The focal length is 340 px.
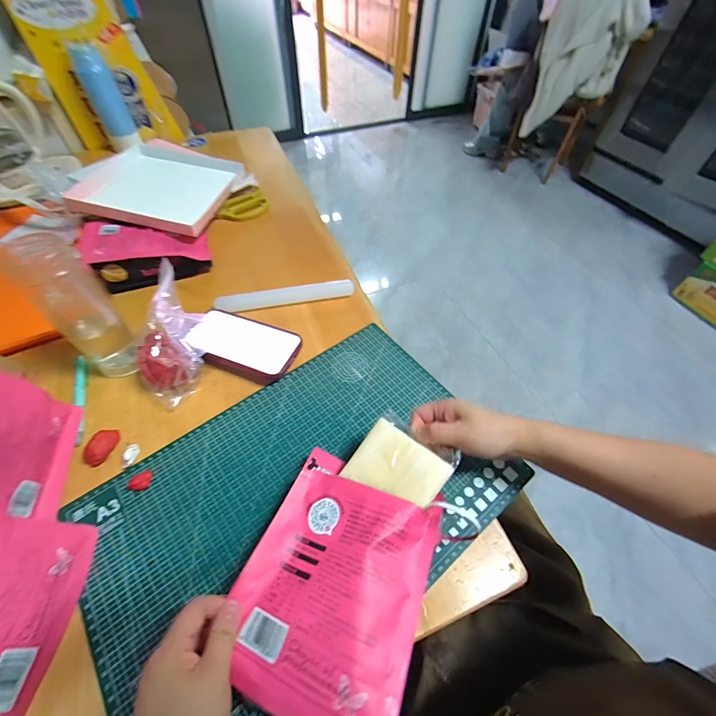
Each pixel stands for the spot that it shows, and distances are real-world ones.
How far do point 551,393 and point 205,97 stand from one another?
1672 millimetres

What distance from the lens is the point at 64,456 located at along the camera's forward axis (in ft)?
1.294

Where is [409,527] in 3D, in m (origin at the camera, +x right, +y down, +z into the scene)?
(0.047, 0.154, 0.310)

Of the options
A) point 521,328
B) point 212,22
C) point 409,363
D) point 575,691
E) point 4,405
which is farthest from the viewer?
point 521,328

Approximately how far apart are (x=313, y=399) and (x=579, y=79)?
89.91 inches

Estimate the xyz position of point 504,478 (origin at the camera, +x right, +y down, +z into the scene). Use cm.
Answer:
(17.1, 14.0, 39.6)

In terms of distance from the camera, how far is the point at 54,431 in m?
0.388

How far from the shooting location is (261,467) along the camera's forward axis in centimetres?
39.8

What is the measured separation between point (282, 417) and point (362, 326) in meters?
0.190

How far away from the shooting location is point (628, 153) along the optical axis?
6.470 feet

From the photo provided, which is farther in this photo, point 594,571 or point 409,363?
point 594,571

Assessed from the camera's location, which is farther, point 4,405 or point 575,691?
point 4,405

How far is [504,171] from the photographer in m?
2.407

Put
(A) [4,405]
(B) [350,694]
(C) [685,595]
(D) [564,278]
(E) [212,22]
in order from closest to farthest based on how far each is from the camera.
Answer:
(B) [350,694] < (A) [4,405] < (C) [685,595] < (E) [212,22] < (D) [564,278]

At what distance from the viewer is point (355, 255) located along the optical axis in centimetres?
184.4

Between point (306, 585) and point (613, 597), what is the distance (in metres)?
1.067

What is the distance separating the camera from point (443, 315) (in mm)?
1522

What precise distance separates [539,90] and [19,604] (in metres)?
2.622

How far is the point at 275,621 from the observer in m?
0.274

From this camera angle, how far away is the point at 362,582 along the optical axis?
0.280 metres

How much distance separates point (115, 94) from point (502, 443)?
3.585 ft

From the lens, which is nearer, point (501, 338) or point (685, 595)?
point (685, 595)

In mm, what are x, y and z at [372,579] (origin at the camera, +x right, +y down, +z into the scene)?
(12, 184, 282)
